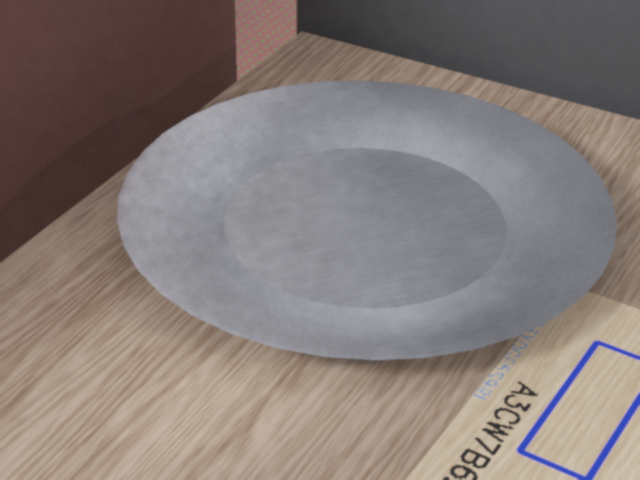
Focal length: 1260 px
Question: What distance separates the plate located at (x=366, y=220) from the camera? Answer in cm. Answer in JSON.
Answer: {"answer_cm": 66.4}

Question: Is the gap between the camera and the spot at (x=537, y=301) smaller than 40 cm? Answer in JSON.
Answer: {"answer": false}

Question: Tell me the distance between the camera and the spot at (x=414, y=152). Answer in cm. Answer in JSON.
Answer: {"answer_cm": 72.0}

